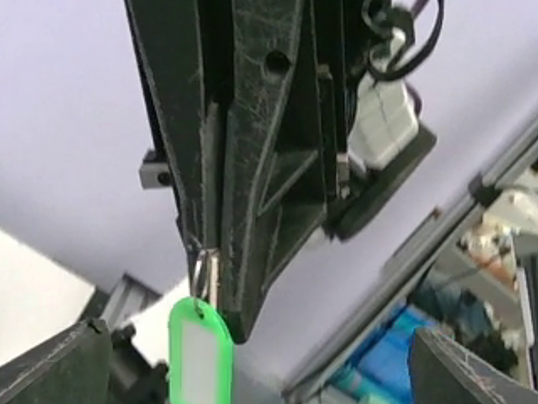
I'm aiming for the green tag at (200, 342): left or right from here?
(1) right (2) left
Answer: (2) left
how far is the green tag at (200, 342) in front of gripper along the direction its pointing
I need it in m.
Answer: 0.013 m
